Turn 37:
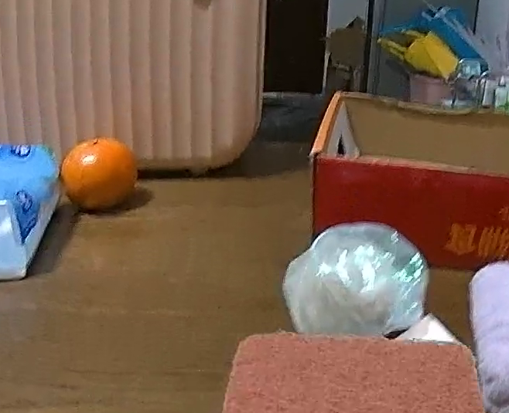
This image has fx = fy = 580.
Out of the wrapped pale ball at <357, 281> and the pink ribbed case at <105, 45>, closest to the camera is the wrapped pale ball.
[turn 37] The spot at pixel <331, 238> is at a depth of 25.9 centimetres.
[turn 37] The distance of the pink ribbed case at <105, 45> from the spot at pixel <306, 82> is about 452.0 centimetres.
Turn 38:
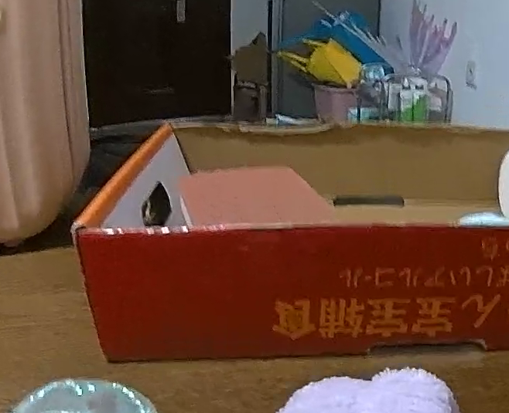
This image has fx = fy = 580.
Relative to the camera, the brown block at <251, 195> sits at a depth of 32.0 centimetres.
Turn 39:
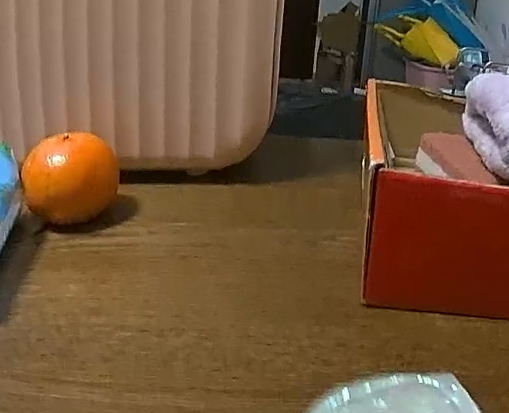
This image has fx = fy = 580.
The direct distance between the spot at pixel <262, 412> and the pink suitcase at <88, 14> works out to 29.2 centimetres.
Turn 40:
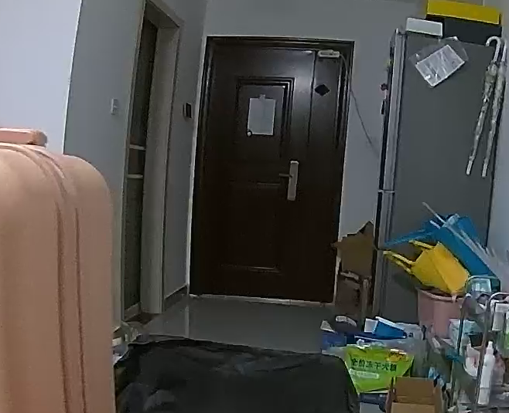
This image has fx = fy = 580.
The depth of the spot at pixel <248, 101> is 470.6 centimetres.
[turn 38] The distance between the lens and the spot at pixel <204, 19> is 456.9 centimetres.
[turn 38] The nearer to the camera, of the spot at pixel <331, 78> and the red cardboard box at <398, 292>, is the red cardboard box at <398, 292>.
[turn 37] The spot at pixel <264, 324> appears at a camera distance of 31.0 centimetres.
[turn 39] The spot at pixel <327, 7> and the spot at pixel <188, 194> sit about 450.0 centimetres from each other.
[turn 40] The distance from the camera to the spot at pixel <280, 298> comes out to 472.8 centimetres.
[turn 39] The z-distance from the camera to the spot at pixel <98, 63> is 38.5 centimetres.
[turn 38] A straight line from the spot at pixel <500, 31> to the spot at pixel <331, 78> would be 106.3 centimetres long.
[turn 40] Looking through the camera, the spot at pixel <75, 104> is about 261.2 centimetres away.
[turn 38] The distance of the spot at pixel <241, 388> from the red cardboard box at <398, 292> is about 8.4 centimetres.
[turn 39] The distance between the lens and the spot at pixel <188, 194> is 40.5 centimetres.
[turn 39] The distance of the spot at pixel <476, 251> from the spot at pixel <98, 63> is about 27.8 centimetres.
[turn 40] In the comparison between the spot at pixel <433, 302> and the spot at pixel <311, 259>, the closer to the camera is the spot at pixel <433, 302>.
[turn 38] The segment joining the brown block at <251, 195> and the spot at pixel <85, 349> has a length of 12.2 centimetres.
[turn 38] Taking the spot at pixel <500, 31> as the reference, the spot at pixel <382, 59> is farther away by 74.4 centimetres.
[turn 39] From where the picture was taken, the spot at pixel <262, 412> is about 20.6 centimetres away.
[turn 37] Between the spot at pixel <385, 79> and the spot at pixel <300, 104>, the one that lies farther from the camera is the spot at pixel <300, 104>.
